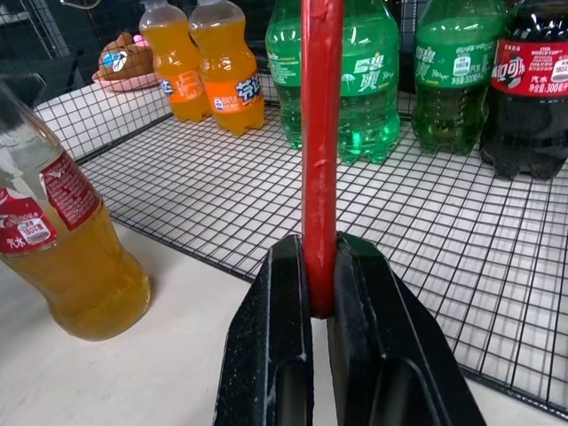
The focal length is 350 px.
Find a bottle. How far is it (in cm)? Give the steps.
Pixel: (232, 79)
Edge pixels: (202, 72), (255, 58)
Size in the image = sqrt((255 - 202)^2 + (72 - 58)^2) = 55 px
Actual size ≈ 5.7 cm
Distance = focal length * actual size / size in the image = 350 * 5.7 / 55 = 36.3 cm
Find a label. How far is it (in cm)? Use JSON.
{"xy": [529, 68], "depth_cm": 22.2}
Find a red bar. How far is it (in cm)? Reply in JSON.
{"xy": [322, 15], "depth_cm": 6.8}
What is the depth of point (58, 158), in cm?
17.1
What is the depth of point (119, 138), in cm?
44.9
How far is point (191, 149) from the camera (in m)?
0.40
